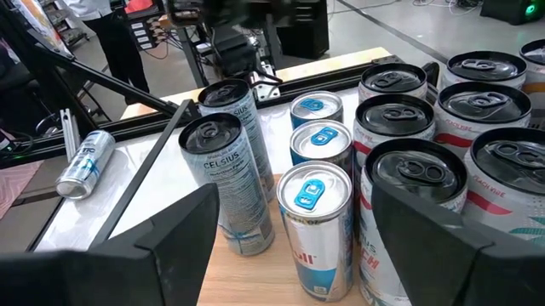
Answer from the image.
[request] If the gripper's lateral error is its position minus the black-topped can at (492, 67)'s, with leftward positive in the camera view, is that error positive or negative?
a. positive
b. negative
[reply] a
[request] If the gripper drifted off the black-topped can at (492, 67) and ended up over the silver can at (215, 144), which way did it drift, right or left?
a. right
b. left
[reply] b
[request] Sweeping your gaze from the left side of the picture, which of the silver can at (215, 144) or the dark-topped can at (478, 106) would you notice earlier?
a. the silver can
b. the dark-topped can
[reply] a
